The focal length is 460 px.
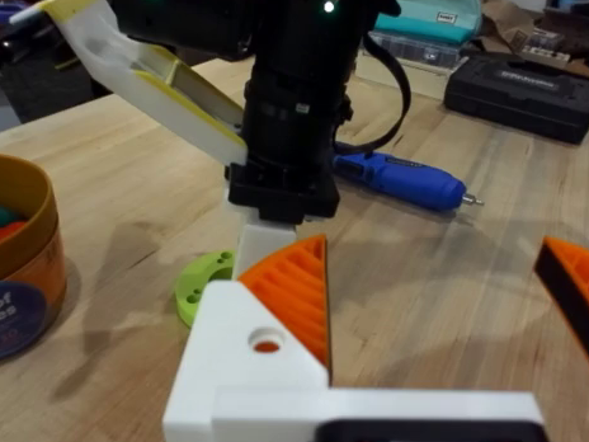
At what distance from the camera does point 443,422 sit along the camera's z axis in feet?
0.265

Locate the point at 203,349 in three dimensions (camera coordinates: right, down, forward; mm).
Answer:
(-21, 29, 107)

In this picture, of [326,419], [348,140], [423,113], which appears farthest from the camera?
[423,113]

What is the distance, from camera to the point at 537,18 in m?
1.347

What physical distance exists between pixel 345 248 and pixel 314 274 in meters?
0.319

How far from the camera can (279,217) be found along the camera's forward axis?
283 mm

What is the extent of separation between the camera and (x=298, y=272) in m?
0.144

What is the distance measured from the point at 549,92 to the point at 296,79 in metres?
0.674

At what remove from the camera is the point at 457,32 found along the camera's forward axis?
94.9 cm

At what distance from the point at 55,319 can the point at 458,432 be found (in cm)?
35.6

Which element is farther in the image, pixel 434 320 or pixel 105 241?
pixel 105 241

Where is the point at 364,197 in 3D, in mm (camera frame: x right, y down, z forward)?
(84, -28, 544)

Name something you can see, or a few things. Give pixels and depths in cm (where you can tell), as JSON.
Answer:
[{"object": "vegetable", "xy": [199, 281]}, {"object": "blue screwdriver", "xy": [405, 179], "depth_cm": 52.2}]

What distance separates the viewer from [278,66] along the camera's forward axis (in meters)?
0.256

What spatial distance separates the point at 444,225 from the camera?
1.660ft

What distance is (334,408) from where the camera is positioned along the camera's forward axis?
0.085 metres

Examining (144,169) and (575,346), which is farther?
(144,169)

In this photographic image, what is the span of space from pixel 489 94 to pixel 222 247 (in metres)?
0.553
